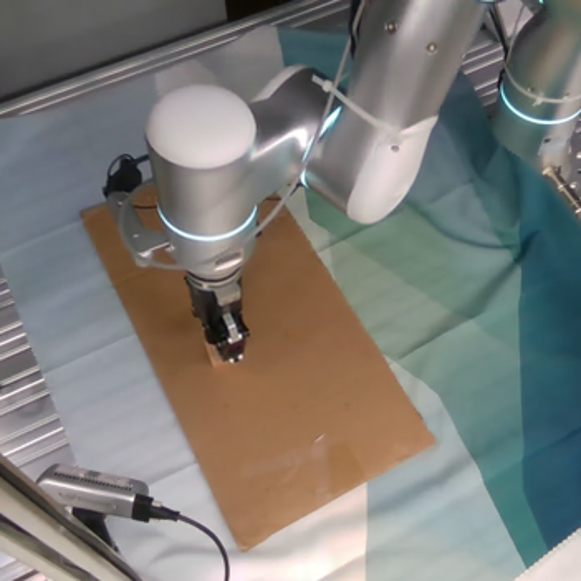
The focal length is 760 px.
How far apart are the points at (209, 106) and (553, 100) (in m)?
0.581
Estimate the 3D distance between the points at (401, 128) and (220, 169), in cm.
16.5
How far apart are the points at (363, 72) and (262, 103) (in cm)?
9.7
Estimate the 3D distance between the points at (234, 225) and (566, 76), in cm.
52.6
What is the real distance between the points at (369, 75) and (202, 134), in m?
0.156
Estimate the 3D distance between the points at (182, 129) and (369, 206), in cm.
18.8
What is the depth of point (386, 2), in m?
0.634
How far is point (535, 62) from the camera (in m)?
1.009
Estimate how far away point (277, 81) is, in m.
0.727
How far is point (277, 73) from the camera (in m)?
0.737
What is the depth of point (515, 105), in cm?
108.6
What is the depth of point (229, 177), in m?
0.687
